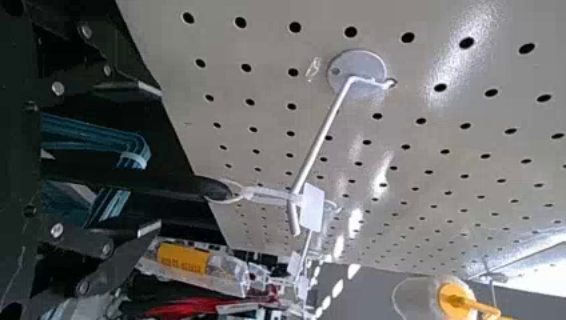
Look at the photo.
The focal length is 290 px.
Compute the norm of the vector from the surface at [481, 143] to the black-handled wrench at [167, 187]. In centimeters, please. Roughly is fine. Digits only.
21
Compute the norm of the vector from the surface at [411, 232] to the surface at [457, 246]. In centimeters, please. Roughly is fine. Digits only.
7
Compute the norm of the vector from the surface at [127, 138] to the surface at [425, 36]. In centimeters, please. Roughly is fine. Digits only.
21
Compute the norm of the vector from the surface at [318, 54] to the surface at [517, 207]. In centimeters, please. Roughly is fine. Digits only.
25
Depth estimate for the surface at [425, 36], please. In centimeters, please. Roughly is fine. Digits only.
15
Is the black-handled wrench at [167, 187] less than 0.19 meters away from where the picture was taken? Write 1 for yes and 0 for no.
1
